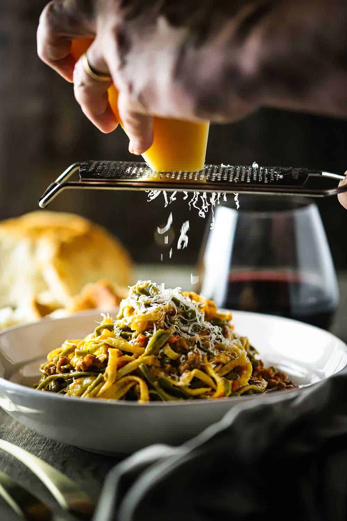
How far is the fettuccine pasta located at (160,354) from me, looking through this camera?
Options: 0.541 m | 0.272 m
0.541 m
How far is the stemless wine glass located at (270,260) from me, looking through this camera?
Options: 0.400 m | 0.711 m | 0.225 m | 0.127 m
0.711 m
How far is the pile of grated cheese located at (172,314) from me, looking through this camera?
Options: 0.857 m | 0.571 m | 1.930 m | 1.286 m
0.571 m
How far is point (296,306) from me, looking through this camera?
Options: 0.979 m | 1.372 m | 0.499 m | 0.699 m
0.699 m
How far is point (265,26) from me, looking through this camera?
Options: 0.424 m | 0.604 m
0.424 m
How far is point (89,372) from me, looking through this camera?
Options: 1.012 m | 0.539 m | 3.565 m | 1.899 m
0.539 m
